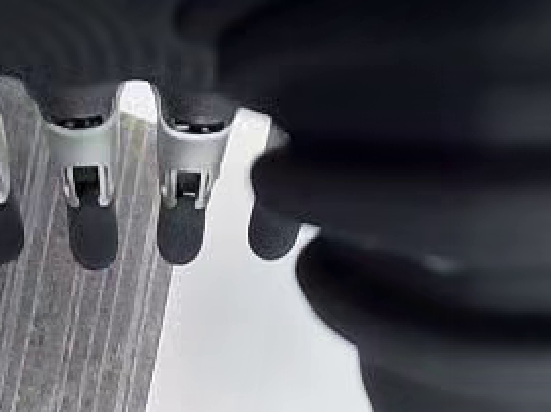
Estimate the distance between the camera and point 259,234.
Options: 0.329 metres | 1.413 metres | 0.159 metres | 0.682 metres

0.159 metres

How far does point 511,272 sit from point 179,242?
Options: 0.130 metres | 0.024 metres | 0.074 metres | 0.042 metres

0.130 metres

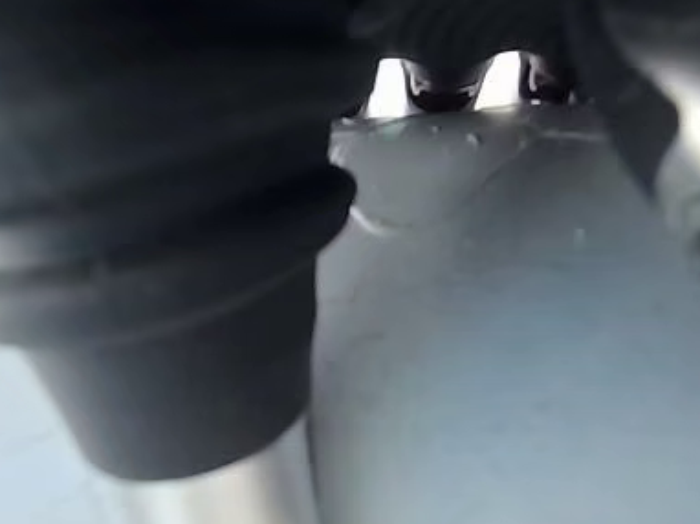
Estimate the distance between the camera and point 686,109.
Options: 0.143 metres | 0.299 metres | 0.068 metres

0.068 metres

How far does point 65,446 sit from point 686,109?
Options: 0.054 metres | 0.094 metres

0.094 metres

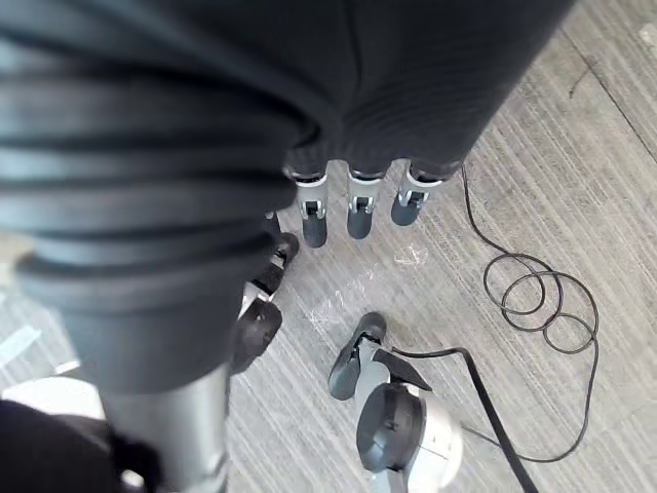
Estimate the distance between the camera and point 209,397.
Options: 0.036 metres | 0.098 metres | 0.060 metres

0.098 metres

How far does point 481,119 sit from point 403,97?
Options: 0.025 metres | 0.012 metres | 0.055 metres

0.025 metres

